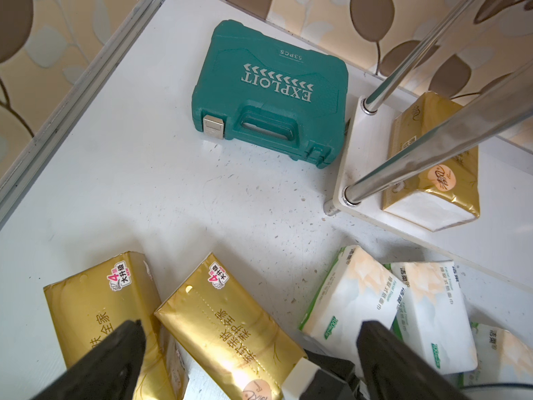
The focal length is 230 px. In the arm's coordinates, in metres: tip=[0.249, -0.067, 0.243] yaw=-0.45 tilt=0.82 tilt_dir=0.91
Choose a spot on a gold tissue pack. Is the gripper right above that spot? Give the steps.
Gold tissue pack: at (227, 332)
Going straight down, the gripper lands at: (218, 304)
Offset right in the image ≈ 0.009 m
Offset up in the image ≈ -0.027 m
Image right, in the arm's axes = (cos(yaw), sin(yaw)) = (cos(-0.45), sin(-0.45)) = (0.900, -0.435)
Image up, in the arm's axes = (-sin(yaw), cos(yaw)) = (0.435, 0.900)
Move = offset right × image right + offset up × image up = 0.009 × (0.900, -0.435) + (-0.027) × (0.435, 0.900) = (-0.004, -0.028) m
Goal = tip + move = (0.249, -0.067) + (-0.004, -0.028) = (0.245, -0.095) m
Length of the move = √((-0.004)² + (-0.028)²) = 0.028 m
Lined up (within 0.02 m)? 0.028 ≥ 0.02, so no
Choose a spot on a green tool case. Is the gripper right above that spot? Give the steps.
Green tool case: at (269, 89)
Going straight down, the gripper lands at: (218, 304)
Offset right in the image ≈ 0.067 m
Offset up in the image ≈ 0.293 m
Image right, in the arm's axes = (cos(yaw), sin(yaw)) = (cos(-0.45), sin(-0.45)) = (0.900, -0.435)
Image up, in the arm's axes = (-sin(yaw), cos(yaw)) = (0.435, 0.900)
Move = offset right × image right + offset up × image up = 0.067 × (0.900, -0.435) + 0.293 × (0.435, 0.900) = (0.188, 0.235) m
Goal = tip + move = (0.249, -0.067) + (0.188, 0.235) = (0.437, 0.168) m
Length of the move = √(0.188² + 0.235²) = 0.301 m
Lined up (within 0.02 m)? 0.301 ≥ 0.02, so no
